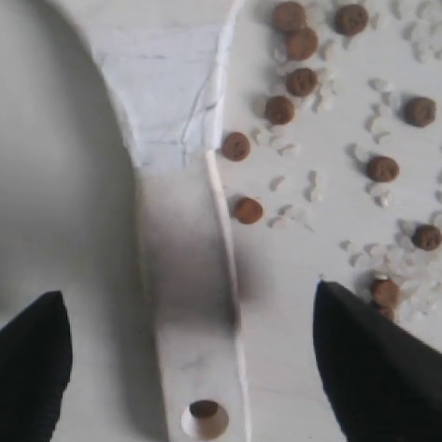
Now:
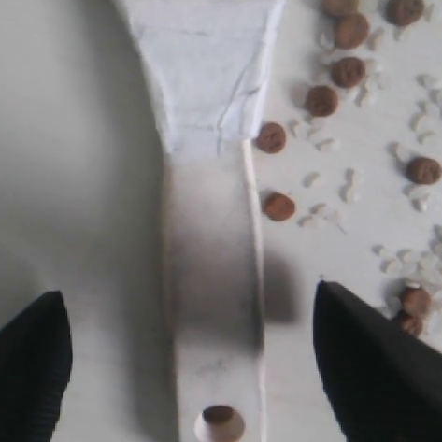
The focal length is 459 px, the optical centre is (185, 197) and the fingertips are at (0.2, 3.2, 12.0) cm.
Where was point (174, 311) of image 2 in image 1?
[154, 312]
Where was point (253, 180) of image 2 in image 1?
[220, 188]
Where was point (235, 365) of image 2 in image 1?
[216, 361]
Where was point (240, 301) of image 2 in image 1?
[215, 300]
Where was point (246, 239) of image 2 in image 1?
[216, 243]
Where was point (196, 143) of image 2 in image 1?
[163, 157]
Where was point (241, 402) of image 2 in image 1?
[224, 396]
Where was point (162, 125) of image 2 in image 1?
[129, 142]
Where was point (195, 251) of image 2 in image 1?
[170, 256]
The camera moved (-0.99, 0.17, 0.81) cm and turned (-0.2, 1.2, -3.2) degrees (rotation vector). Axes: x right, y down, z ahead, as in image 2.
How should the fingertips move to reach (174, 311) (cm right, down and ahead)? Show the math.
In image 1: (154, 312)
Lens distortion: small
Without the rotation = (154, 312) rotated by (0.2, -1.2, 3.2) degrees = (138, 308)
Disparity in x = 138 - 174 = -36 px
Pixels from centre = 138 - 185 = -47 px
Depth = (focal length * move right - pixels from centre * move ahead) / disparity = (459 * (-0.99) - (-47) * 0.81) / (-36) = (-454.41 - (-38.07)) / (-36) = -416.34 / (-36) = 11.6 cm
Right of the camera = (x - centre x) * depth / focal length = (174 - 185) * 11.6 / 459 = -0.3 cm
Down from the camera = (y - centre y) * depth / focal length = (311 - 197) * 11.6 / 459 = 2.9 cm
Offset = (right, down, depth) - fingertips = (-0.3, 2.9, 11.6) - (0.2, 3.2, 12.0) = (-0.5, -0.3, -0.4) cm
Between the fingers? yes
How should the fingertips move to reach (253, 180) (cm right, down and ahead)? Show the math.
In image 1: (220, 188)
Lens distortion: small
Without the rotation = (220, 188) rotated by (0.2, -1.2, 3.2) degrees = (211, 188)
Disparity in x = 211 - 253 = -42 px
Pixels from centre = 211 - 185 = 26 px
Depth = (focal length * move right - pixels from centre * move ahead) / disparity = (459 * (-0.99) - 26 * 0.81) / (-42) = (-454.41 - 21.06) / (-42) = -475.47 / (-42) = 11.3 cm
Right of the camera = (x - centre x) * depth / focal length = (253 - 185) * 11.3 / 459 = 1.7 cm
Down from the camera = (y - centre y) * depth / focal length = (180 - 197) * 11.3 / 459 = -0.4 cm
Offset = (right, down, depth) - fingertips = (1.7, -0.4, 11.3) - (0.2, 3.2, 12.0) = (1.5, -3.6, -0.7) cm
Between the fingers? no
